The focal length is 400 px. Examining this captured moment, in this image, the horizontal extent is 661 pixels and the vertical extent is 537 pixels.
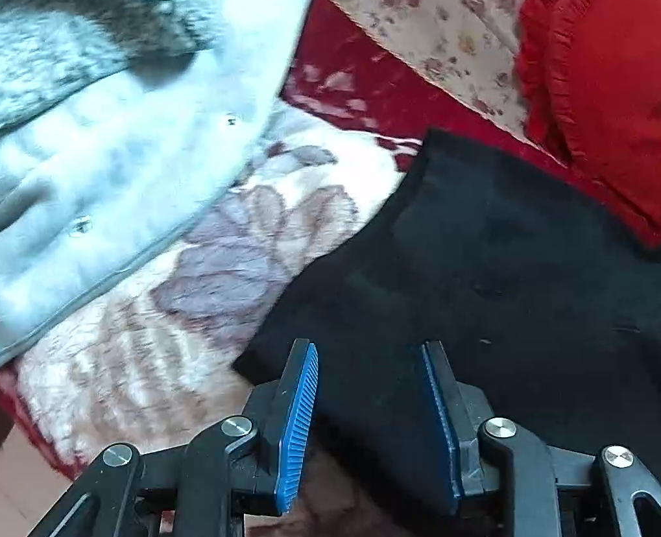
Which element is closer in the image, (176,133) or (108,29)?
(108,29)

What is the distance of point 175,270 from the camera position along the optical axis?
21.6cm

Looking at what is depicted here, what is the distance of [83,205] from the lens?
194 millimetres

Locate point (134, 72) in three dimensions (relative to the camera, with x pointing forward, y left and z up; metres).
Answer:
(0.210, 0.127, 0.122)

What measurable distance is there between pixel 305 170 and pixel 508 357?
0.18 m

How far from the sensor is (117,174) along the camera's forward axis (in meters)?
0.21

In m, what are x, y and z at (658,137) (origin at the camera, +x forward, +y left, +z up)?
(0.285, -0.327, 0.132)

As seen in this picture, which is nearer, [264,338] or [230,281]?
[264,338]

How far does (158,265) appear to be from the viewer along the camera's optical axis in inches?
8.55

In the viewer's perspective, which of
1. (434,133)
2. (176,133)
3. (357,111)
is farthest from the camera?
(357,111)

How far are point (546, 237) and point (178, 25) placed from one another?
267 millimetres

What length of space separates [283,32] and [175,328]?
0.788 feet

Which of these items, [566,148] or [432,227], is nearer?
[432,227]

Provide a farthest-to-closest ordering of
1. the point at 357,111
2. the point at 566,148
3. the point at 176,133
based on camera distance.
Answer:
the point at 566,148 > the point at 357,111 > the point at 176,133

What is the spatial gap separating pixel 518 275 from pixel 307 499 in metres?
0.17

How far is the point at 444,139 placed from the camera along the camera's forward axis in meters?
0.29

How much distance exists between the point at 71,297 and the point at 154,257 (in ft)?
0.18

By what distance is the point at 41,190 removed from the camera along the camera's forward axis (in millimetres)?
167

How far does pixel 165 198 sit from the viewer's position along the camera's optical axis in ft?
0.74

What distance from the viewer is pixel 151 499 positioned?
67 mm

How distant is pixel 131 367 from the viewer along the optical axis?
186mm

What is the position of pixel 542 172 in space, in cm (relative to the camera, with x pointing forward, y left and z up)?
(26.4, -15.8, 7.2)

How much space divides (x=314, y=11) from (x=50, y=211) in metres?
0.30
